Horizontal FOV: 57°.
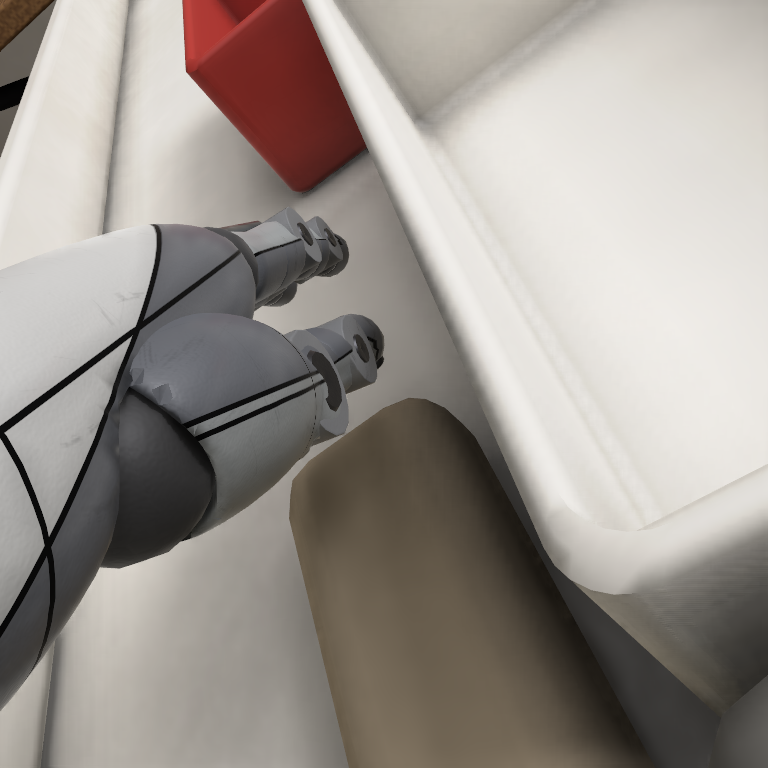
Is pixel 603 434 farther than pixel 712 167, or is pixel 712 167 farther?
pixel 712 167

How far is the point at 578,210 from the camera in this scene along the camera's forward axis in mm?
291

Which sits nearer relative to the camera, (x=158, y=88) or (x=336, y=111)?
(x=336, y=111)

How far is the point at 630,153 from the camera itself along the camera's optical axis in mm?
292

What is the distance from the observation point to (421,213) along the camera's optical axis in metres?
0.155

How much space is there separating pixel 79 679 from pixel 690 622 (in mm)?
302

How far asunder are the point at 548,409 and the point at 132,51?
3.086 ft

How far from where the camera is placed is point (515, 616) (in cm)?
17.3

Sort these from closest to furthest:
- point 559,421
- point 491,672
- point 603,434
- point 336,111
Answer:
point 559,421
point 491,672
point 603,434
point 336,111

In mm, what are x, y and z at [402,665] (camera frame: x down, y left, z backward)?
(72, -5, -178)

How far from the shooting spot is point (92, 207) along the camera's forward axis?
1.975 ft

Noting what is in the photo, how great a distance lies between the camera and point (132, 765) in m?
0.275

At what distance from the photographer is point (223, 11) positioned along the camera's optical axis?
0.540 m

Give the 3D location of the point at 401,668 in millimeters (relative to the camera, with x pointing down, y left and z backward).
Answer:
(72, -4, -178)

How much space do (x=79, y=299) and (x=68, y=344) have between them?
0.033 feet

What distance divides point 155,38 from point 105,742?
2.718 feet

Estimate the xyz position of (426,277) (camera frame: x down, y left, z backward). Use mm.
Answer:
(-22, -9, -145)

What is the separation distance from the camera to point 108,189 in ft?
2.162

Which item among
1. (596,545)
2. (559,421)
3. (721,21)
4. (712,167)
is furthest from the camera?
(721,21)

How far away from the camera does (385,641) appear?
0.605 feet

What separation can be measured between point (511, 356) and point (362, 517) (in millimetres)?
100

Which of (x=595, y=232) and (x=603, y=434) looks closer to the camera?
(x=603, y=434)

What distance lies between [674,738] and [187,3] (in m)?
0.479
